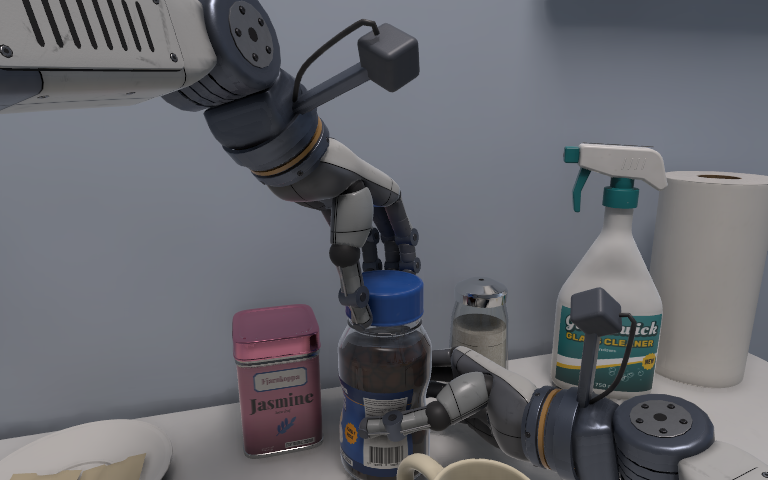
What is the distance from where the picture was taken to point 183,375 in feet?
1.77

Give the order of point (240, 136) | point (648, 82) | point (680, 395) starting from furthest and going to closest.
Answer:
point (648, 82) > point (680, 395) > point (240, 136)

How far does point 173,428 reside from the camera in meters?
0.50

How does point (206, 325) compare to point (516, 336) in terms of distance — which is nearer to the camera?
point (206, 325)

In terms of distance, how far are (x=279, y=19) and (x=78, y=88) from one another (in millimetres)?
327

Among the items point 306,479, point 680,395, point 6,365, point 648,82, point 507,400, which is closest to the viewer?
point 507,400

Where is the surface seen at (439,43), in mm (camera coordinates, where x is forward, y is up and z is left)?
(528, 206, -58)

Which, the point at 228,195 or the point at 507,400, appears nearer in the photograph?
the point at 507,400

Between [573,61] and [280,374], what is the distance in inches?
18.29

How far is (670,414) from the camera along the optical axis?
322 millimetres

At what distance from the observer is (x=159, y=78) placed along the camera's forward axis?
0.22 m

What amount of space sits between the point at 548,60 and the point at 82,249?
52.5 cm

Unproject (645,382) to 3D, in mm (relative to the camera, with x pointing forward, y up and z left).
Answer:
(534, -151, -277)

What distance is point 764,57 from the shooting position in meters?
0.65

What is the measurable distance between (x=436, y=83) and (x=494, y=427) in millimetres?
346

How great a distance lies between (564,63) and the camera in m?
0.57

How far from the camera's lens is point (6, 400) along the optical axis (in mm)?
496

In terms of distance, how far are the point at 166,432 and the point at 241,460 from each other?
0.311 ft

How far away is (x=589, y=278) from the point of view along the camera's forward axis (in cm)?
52.6

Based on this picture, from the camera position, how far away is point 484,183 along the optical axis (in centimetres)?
58.2

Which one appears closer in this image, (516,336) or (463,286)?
(463,286)

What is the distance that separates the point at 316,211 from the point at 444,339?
0.745 ft

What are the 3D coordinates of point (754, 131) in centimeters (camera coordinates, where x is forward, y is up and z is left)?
(67.2, 14.5, -49.5)
